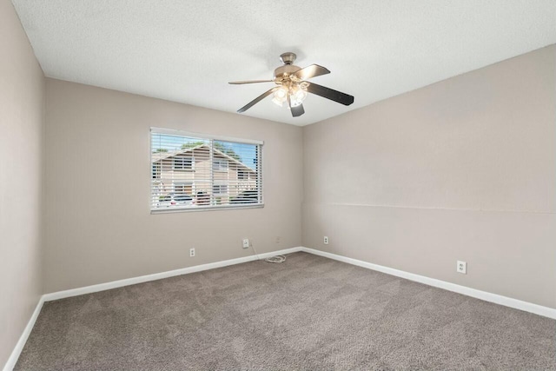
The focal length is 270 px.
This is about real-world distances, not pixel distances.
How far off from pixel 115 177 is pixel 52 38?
61.0 inches

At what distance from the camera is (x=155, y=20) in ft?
6.59

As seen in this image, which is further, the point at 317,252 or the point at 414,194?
the point at 317,252

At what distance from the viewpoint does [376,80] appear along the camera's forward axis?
3.11 m

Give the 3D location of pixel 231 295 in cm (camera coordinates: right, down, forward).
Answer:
(-51, 121, 296)

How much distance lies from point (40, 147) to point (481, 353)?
4.19m

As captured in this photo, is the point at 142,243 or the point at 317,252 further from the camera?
the point at 317,252

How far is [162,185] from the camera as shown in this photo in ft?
12.0

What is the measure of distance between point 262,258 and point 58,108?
336 centimetres

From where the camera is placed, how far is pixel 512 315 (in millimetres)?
2404

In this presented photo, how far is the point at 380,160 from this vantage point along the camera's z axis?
3.83 metres

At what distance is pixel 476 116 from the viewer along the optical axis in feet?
9.39

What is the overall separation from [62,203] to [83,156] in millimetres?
563

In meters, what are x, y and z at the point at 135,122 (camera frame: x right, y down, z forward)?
(-1.82, -0.80, 3.46)

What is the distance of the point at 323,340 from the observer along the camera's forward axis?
6.79 feet

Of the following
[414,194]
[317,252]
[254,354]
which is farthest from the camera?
[317,252]

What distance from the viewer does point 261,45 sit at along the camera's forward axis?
2.34 m

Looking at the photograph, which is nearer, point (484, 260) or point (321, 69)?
point (321, 69)

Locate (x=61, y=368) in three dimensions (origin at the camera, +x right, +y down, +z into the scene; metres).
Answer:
(-1.41, 1.19, 1.76)

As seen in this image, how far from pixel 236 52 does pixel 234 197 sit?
2.39 metres

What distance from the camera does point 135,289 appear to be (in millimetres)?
3164

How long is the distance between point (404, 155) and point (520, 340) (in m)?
2.18

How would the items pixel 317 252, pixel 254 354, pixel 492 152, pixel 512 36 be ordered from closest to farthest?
1. pixel 254 354
2. pixel 512 36
3. pixel 492 152
4. pixel 317 252
